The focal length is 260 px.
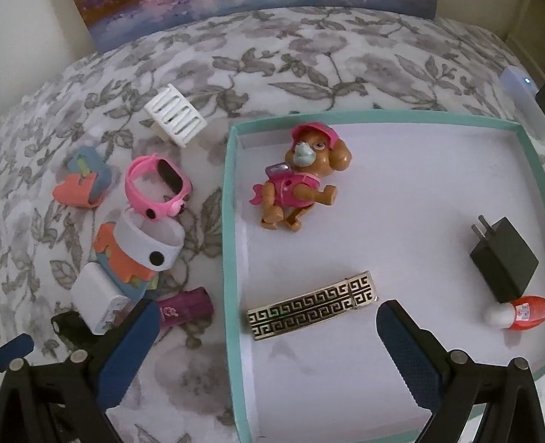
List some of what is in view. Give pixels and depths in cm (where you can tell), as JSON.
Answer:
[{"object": "matte black plug", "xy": [505, 261]}, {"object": "teal-rimmed cardboard tray", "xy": [229, 222], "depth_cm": 16.3}, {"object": "red-and-white capsule", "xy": [520, 311]}, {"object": "metallic Greek-key bracelet", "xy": [311, 305]}]

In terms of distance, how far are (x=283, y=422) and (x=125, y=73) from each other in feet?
1.438

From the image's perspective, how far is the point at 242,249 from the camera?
0.589 feet

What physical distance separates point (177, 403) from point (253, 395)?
0.061 metres

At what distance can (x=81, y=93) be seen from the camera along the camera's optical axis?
29.5 cm

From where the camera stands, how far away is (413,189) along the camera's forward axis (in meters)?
0.180

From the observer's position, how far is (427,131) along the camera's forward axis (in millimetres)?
191

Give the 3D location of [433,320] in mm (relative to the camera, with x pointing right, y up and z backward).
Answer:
(114, -69, -149)

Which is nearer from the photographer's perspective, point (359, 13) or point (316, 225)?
point (316, 225)

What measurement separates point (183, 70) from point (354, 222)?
0.259 m

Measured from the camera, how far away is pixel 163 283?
7.18 inches

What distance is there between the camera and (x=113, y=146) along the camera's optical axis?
0.774ft

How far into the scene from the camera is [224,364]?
0.159 m

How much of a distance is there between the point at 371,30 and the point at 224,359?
15.72 inches

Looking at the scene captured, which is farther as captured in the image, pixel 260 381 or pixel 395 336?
pixel 260 381

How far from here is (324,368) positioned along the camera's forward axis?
0.490 feet

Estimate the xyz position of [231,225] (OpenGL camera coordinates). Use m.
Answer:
(-0.026, -0.003, -0.164)

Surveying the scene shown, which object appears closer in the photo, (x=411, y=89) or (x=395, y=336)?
(x=395, y=336)
